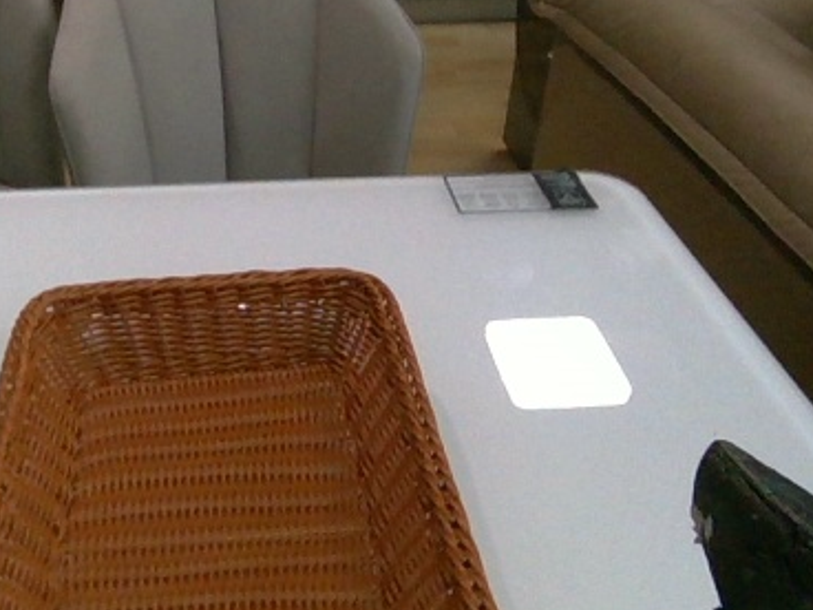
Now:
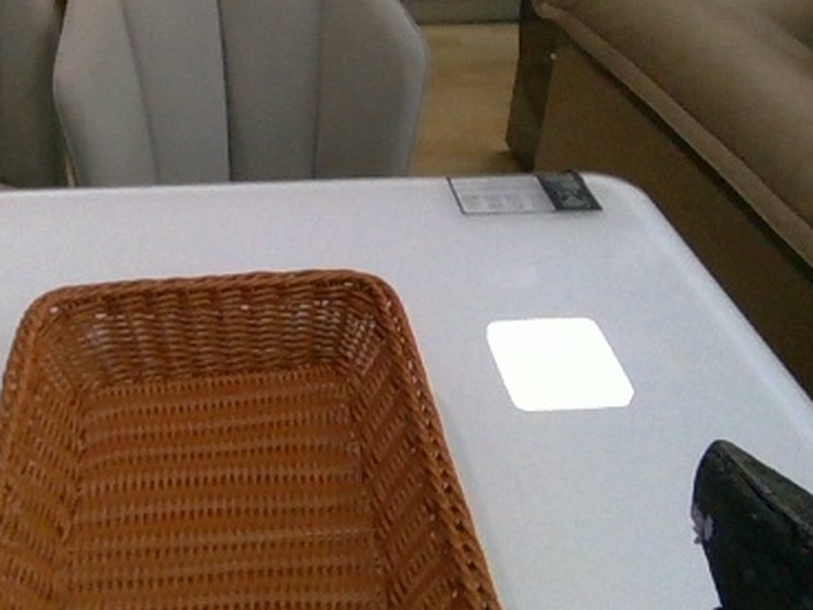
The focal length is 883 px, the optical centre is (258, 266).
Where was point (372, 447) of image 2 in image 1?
[367, 445]
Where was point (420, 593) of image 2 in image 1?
[416, 591]
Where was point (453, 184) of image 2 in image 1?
[450, 183]
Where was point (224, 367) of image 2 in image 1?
[220, 366]
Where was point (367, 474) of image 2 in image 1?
[363, 472]
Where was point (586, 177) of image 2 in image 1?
[582, 176]
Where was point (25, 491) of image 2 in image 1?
[21, 491]
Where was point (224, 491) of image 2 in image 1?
[220, 490]
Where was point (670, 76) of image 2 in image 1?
[667, 74]
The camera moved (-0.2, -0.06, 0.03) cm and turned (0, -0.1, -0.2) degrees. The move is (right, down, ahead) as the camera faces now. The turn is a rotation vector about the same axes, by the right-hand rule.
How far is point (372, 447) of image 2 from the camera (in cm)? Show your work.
In image 1: (367, 445)
Lens distortion: small
Corrected for the turn = (367, 445) rotated by (0, 0.1, 0.2) degrees = (368, 445)
Parallax in x = 368 - 372 = -4 px, too small to triangulate
Depth by eye ~ 53.0 cm
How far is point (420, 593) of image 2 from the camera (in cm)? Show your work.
In image 1: (416, 591)
Lens distortion: small
Corrected for the turn = (416, 591) rotated by (0, 0.1, 0.2) degrees = (416, 592)
Parallax in x = 416 - 420 = -4 px, too small to triangulate
Depth by eye ~ 42.9 cm
